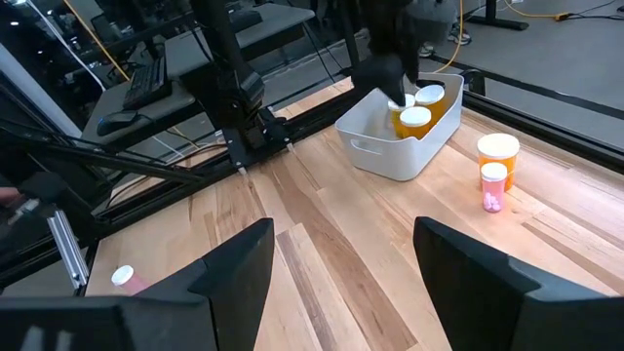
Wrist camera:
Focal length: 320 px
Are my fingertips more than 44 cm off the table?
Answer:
no
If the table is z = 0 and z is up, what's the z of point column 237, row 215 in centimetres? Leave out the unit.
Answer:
0.0
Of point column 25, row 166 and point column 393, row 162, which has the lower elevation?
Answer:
point column 393, row 162
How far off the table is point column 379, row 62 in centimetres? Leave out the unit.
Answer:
15.9
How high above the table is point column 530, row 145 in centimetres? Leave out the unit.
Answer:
0.0
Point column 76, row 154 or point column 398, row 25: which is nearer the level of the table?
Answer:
point column 76, row 154
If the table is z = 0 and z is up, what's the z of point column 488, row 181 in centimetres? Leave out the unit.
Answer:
5.1
